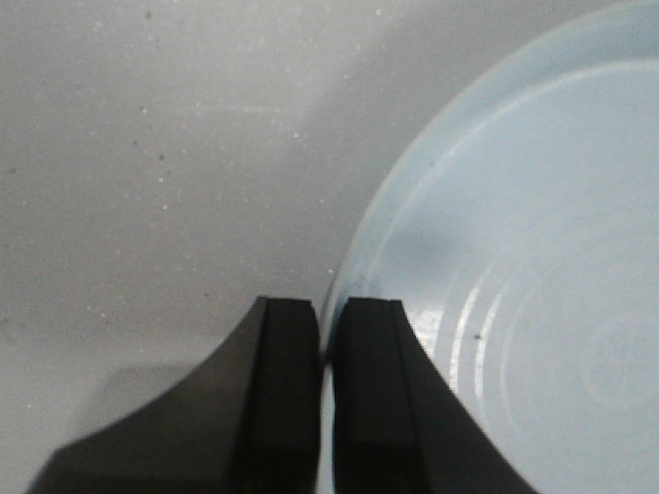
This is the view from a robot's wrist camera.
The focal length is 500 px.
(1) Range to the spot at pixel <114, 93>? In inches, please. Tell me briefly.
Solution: The estimated depth of the spot at pixel <114, 93> from the camera is 4.3 inches.
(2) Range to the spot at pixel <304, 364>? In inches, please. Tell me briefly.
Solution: The estimated depth of the spot at pixel <304, 364> from the camera is 3.5 inches.
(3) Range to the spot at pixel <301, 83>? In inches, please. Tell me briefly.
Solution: The estimated depth of the spot at pixel <301, 83> from the camera is 4.5 inches.
